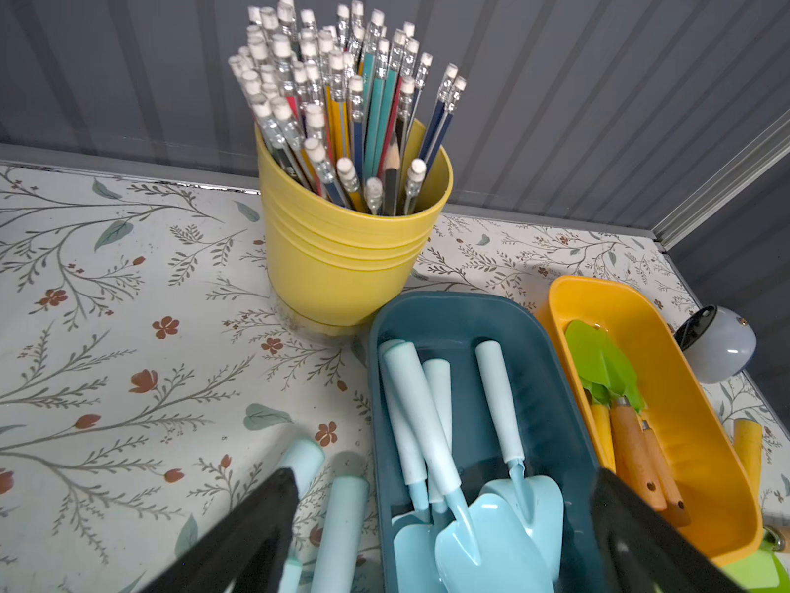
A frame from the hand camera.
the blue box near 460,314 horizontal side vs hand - Right
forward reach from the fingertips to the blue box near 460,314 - 20.6 cm
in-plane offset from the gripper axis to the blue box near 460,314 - 1.8 cm to the right and 6.5 cm down
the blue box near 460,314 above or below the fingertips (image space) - Above
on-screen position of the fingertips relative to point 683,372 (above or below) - Below
